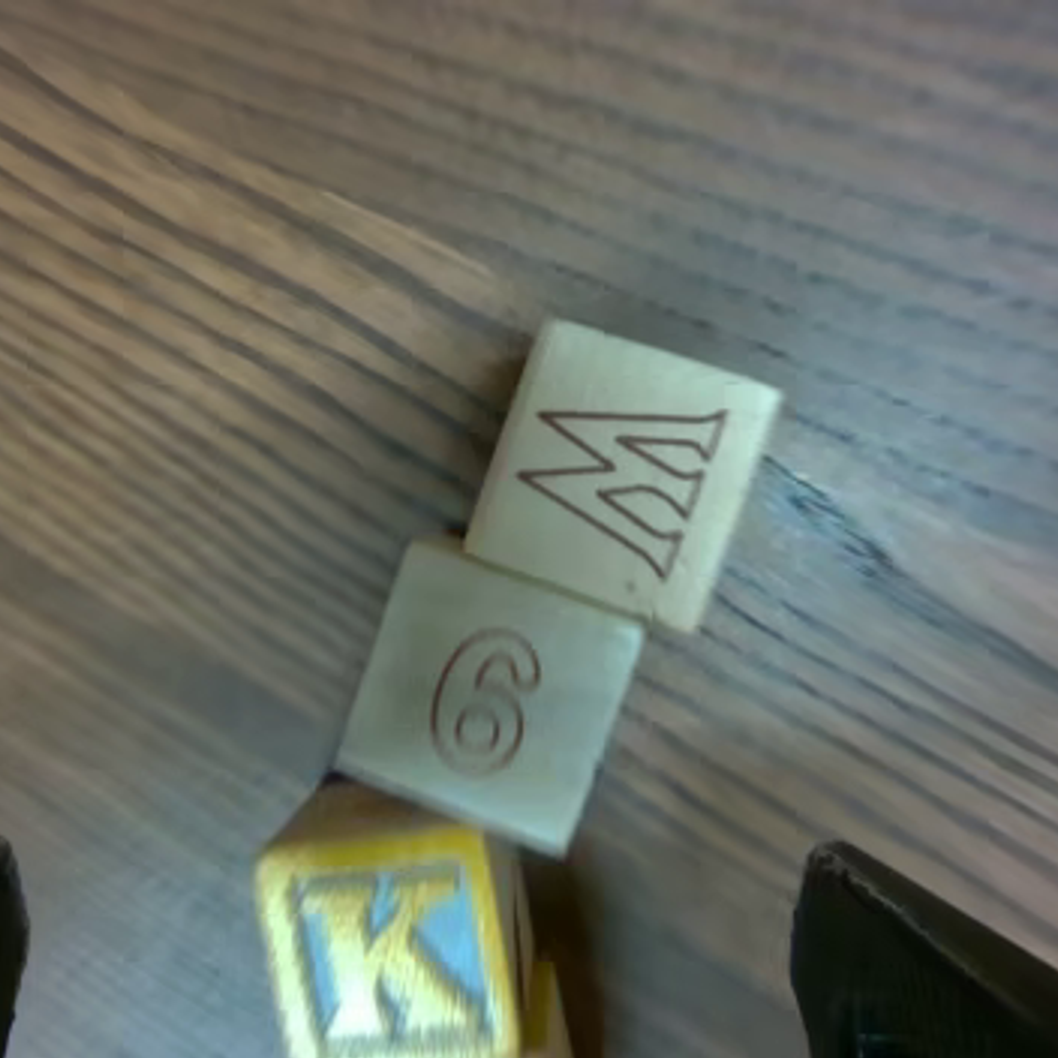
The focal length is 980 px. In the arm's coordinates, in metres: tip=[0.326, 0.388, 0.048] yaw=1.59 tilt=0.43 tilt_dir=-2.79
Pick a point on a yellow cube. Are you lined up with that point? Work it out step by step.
Yellow cube: pixel (389, 882)
Spot straight below the gripper: (430, 822)
Gap right in the image: about -0.005 m
Gap up in the image: about -0.008 m
Image right, in the arm's axes = (cos(yaw), sin(yaw)) = (cos(1.59), sin(1.59)) = (-0.019, 1.000)
Image up, in the arm's axes = (-sin(yaw), cos(yaw)) = (-1.000, -0.019)
Move = gap right * image right + gap up * image up = -0.005 * (-0.019, 1.000) + (-0.008) * (-1.000, -0.019) = (0.008, -0.005) m
New position = tip + move = (0.326, 0.388) + (0.008, -0.005) = (0.334, 0.383) m
Distance to move = sqrt(0.008^2 + (-0.005)^2) = 0.009 m
Lined up (within 0.02 m)? 0.009 < 0.02, so yes
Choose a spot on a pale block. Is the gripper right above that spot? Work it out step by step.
Pale block: pixel (635, 431)
Spot straight below the gripper: (430, 822)
Gap right in the image: about 0.024 m
Gap up in the image: about 0.047 m
Image right, in the arm's axes = (cos(yaw), sin(yaw)) = (cos(1.59), sin(1.59)) = (-0.019, 1.000)
Image up, in the arm's axes = (-sin(yaw), cos(yaw)) = (-1.000, -0.019)
Move = gap right * image right + gap up * image up = 0.024 * (-0.019, 1.000) + 0.047 * (-1.000, -0.019) = (-0.047, 0.023) m
New position = tip + move = (0.326, 0.388) + (-0.047, 0.023) = (0.279, 0.411) m
Distance to move = sqrt((-0.047)^2 + 0.023^2) = 0.052 m
Lined up (within 0.02 m)? 0.052 >= 0.02, so no
